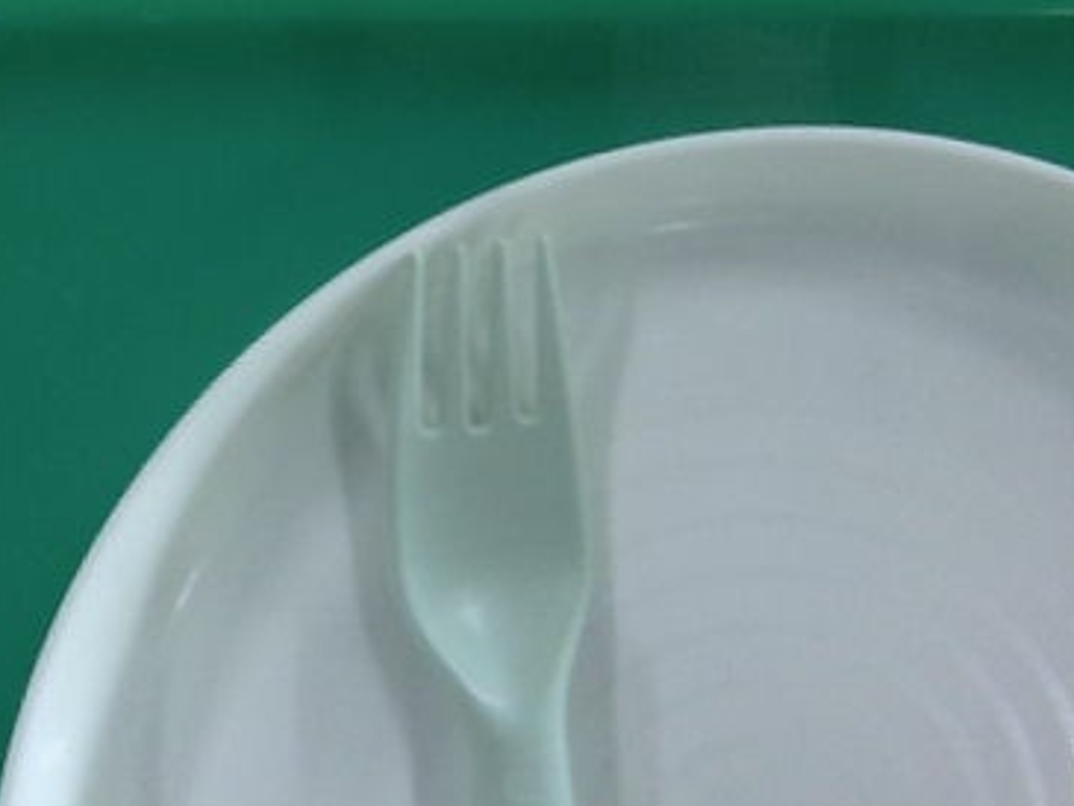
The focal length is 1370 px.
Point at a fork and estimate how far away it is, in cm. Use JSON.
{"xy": [489, 513], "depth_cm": 16.7}
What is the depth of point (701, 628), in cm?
16.9
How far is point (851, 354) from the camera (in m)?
0.17
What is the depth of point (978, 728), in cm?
17.0
